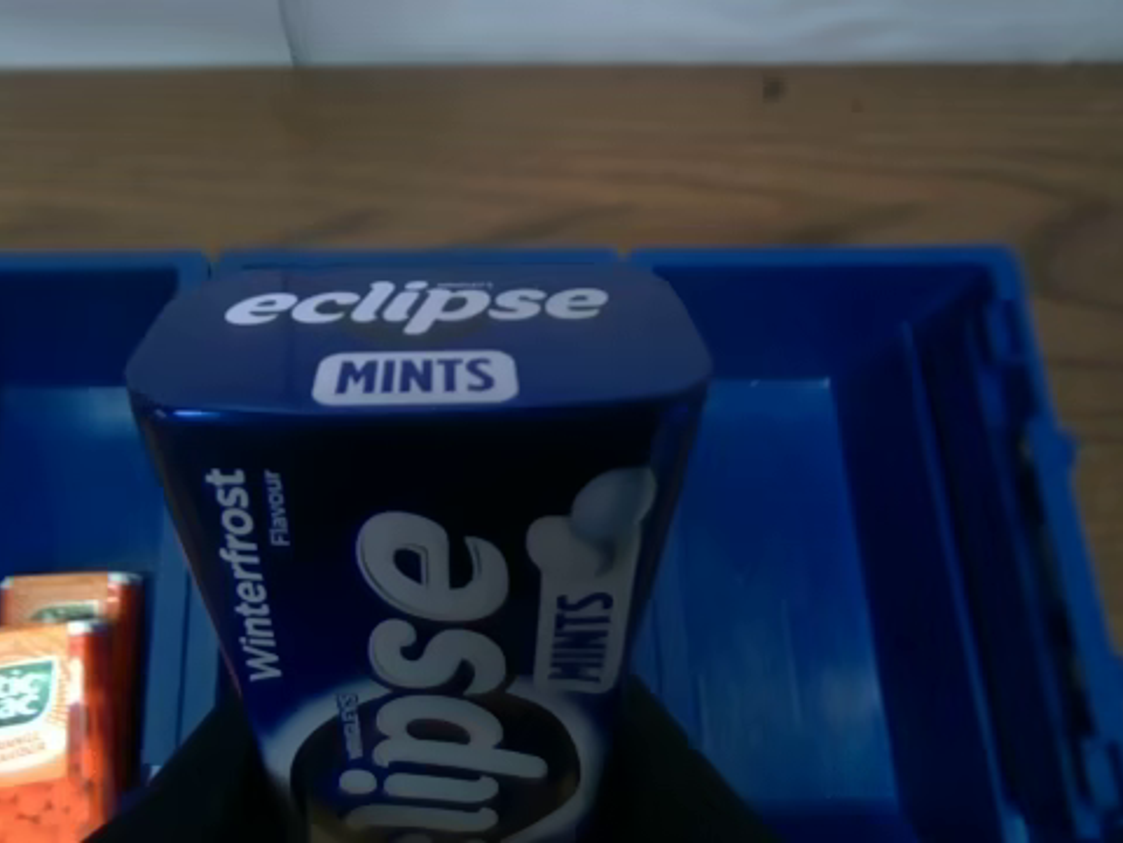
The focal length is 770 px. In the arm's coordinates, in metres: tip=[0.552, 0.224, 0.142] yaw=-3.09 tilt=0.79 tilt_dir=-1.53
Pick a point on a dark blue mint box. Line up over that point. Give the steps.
Dark blue mint box: at (415, 563)
Going straight down, the gripper lands at: (461, 664)
Error right in the image ≈ -0.005 m
Error up in the image ≈ 0.007 m
Image right, in the arm's axes = (cos(yaw), sin(yaw)) = (cos(-3.09), sin(-3.09)) = (-0.999, -0.052)
Image up, in the arm's axes = (-sin(yaw), cos(yaw)) = (0.052, -0.999)
Move = error right × image right + error up × image up = -0.005 × (-0.999, -0.052) + 0.007 × (0.052, -0.999) = (0.005, -0.007) m
Goal = tip + move = (0.552, 0.224) + (0.005, -0.007) = (0.557, 0.217) m
Length of the move = √(0.005² + (-0.007)²) = 0.009 m
Lined up to begin with (within 0.02 m)? 0.009 < 0.02, so yes
